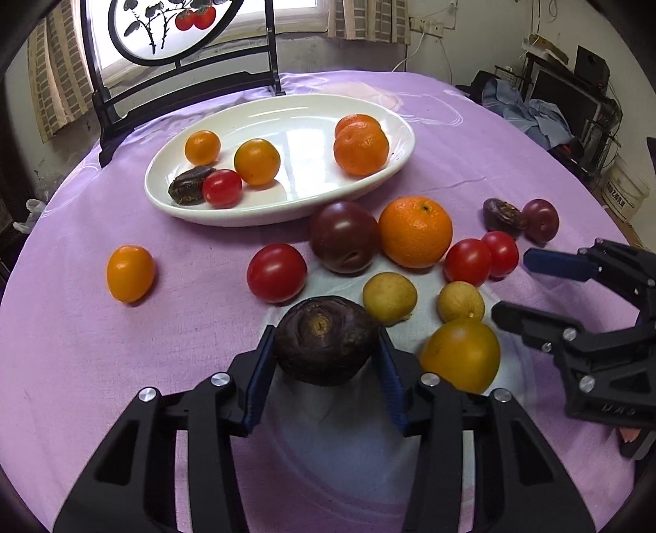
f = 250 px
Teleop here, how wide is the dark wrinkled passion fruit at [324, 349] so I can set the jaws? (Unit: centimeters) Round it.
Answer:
4
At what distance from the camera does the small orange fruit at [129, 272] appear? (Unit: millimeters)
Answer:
123
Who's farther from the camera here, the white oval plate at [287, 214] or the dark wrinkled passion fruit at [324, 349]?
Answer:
white oval plate
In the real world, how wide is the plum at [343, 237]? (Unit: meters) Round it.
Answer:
0.04
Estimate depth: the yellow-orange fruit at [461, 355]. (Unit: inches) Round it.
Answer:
3
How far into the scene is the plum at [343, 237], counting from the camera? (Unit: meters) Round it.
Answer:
0.13
